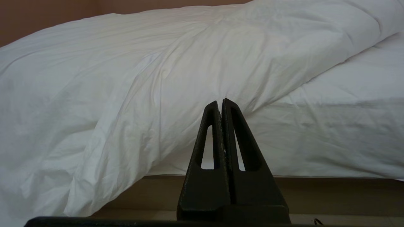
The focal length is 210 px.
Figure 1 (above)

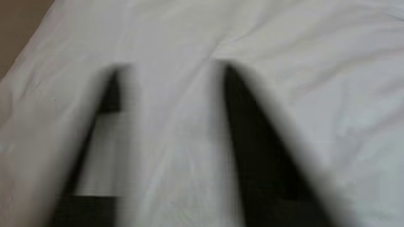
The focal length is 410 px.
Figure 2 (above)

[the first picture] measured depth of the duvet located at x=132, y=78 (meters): 0.487
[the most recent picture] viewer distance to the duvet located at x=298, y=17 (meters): 0.723
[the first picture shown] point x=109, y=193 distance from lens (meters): 0.423
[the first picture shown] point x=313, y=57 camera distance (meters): 0.479
